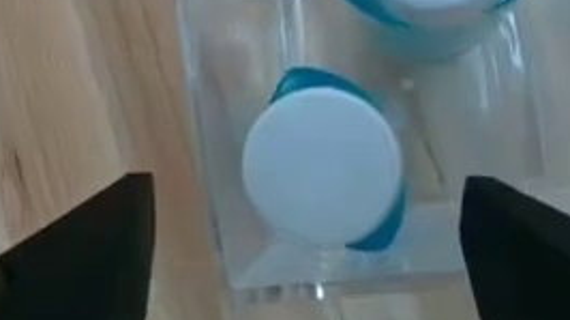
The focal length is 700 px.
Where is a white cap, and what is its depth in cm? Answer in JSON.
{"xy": [320, 153], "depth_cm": 9.7}
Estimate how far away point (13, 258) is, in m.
0.075
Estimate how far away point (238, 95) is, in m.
0.201
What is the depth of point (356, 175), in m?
0.096
